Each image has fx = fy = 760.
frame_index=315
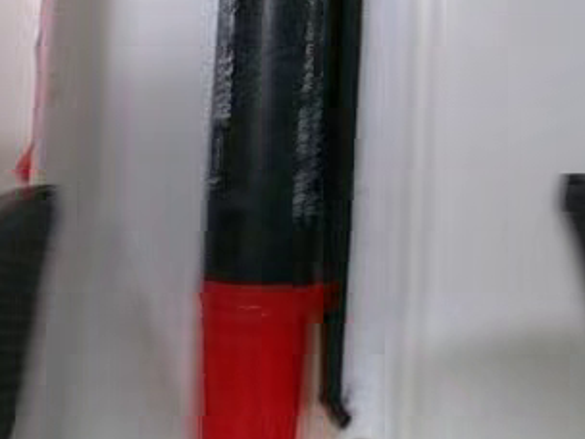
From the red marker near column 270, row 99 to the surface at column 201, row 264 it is 26 mm.
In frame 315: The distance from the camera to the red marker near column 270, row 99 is 107 mm.
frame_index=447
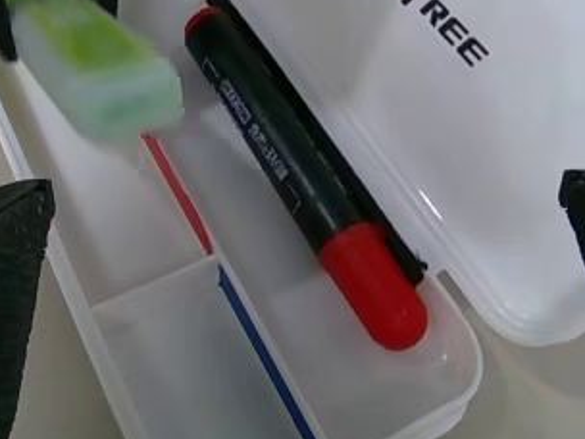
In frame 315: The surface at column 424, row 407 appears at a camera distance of 111 mm.
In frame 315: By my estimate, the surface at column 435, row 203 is 110 mm from the camera.
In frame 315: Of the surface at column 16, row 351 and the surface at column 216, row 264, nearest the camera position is the surface at column 16, row 351.
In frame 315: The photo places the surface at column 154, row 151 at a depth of 117 mm.
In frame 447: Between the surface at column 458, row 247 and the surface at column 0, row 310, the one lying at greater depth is the surface at column 458, row 247.
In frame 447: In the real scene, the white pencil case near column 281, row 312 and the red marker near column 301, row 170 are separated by 41 mm, point to point.
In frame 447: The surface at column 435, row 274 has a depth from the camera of 215 mm.
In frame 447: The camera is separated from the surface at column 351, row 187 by 214 mm.
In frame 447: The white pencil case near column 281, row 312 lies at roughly 219 mm from the camera.
